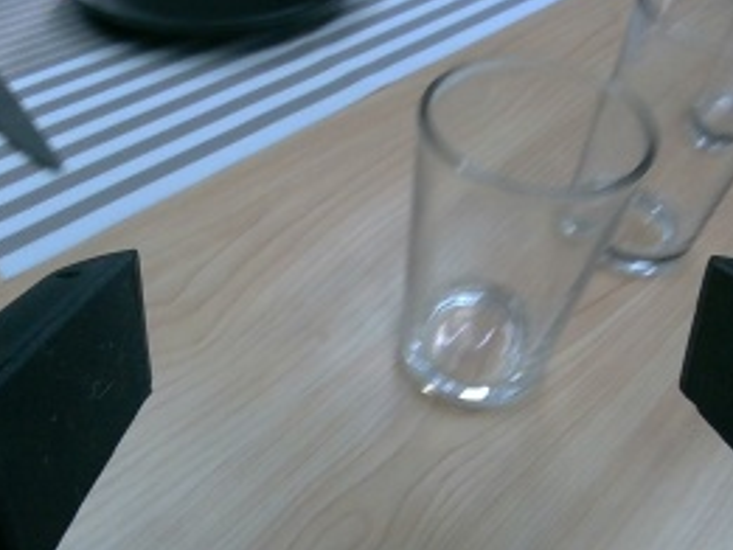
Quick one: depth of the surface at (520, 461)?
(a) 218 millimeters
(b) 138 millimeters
a

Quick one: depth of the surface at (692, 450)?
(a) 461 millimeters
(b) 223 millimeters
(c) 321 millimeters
b

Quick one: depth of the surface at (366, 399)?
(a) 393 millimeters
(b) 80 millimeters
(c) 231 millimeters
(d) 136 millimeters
c

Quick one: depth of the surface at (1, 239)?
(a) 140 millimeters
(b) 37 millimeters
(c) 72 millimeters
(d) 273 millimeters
d

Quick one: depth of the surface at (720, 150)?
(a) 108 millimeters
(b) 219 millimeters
b

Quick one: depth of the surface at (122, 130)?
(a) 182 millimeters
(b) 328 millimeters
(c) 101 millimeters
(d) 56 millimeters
b

